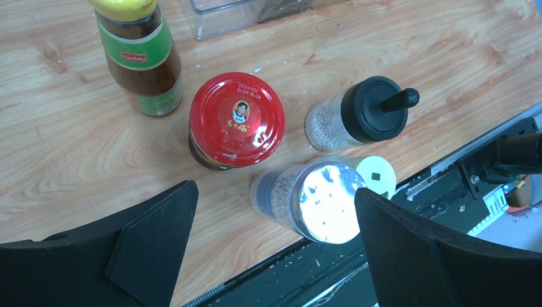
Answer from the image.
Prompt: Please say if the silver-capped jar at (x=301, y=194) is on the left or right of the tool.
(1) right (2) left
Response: 1

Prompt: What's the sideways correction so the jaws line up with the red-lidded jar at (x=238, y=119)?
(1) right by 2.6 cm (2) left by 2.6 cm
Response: 2

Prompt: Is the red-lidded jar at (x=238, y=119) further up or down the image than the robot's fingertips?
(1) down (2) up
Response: 2

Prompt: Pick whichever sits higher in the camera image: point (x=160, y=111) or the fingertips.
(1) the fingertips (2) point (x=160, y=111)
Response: 2

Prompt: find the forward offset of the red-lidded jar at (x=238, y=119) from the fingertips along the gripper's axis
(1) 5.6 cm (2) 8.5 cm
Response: 1

